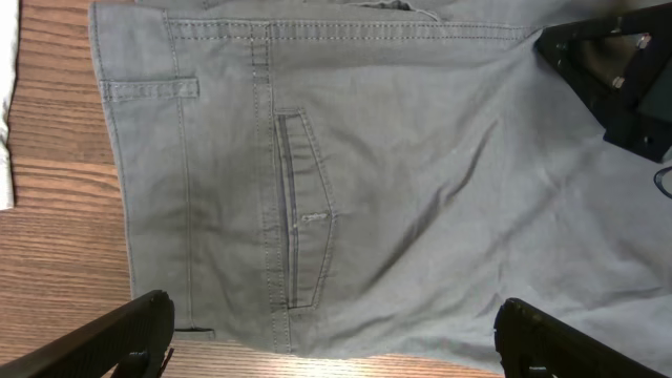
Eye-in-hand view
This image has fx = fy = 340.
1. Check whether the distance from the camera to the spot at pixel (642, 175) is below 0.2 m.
No.
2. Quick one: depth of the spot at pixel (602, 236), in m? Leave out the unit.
0.273
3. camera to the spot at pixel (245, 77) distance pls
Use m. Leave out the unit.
0.227
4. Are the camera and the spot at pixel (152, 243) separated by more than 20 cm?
Yes.
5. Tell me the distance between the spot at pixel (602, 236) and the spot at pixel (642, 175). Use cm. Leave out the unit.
5.7
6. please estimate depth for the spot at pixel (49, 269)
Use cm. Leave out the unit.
23.4
